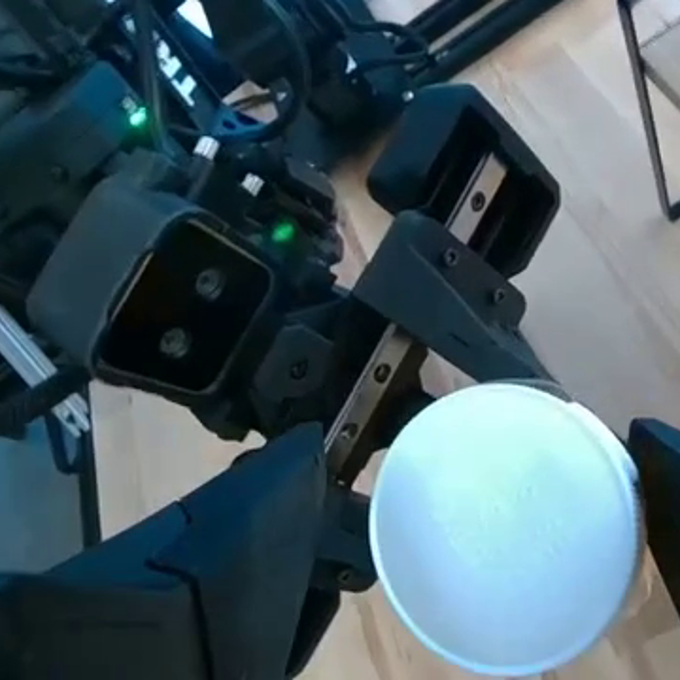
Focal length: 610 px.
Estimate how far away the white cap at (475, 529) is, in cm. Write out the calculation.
Real span: about 4.4 cm
Endpoints: (371, 529), (639, 529)
Apparent span = 639 - 371 = 268 px
Depth = focal length * real span / apparent span = 610 * 4.4 / 268 = 10.0 cm
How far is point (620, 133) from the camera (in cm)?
44.0
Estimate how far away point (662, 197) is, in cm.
39.5
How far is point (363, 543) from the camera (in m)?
0.164
